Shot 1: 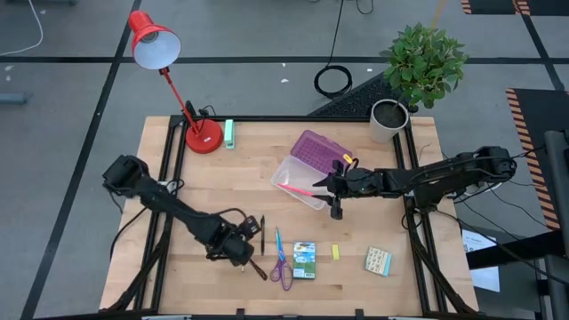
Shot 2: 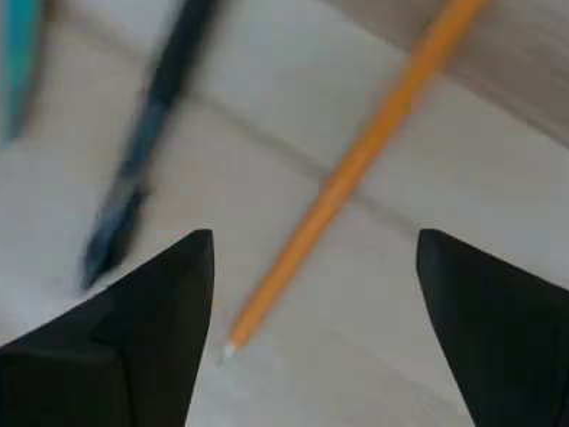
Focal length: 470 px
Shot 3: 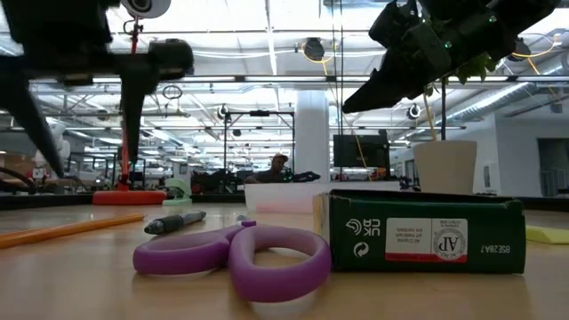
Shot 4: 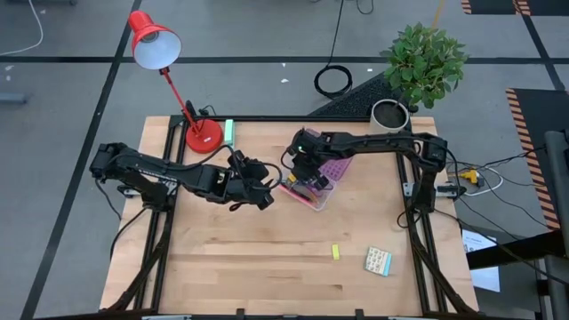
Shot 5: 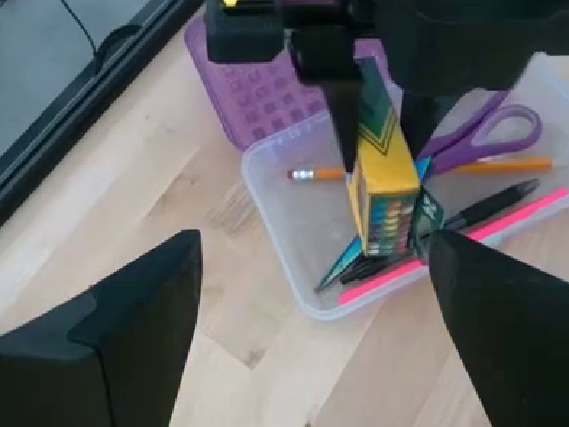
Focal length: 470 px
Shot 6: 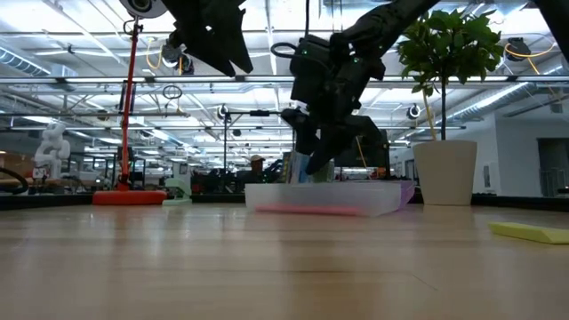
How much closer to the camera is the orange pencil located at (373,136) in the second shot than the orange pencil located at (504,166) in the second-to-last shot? 6.9 inches
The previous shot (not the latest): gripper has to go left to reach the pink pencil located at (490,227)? no
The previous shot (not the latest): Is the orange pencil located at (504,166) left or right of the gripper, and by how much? 5.6 inches to the right
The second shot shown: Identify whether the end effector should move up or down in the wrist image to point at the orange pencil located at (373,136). up
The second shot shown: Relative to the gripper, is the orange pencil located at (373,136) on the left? no
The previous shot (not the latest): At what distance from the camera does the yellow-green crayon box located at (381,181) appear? 9.4 inches
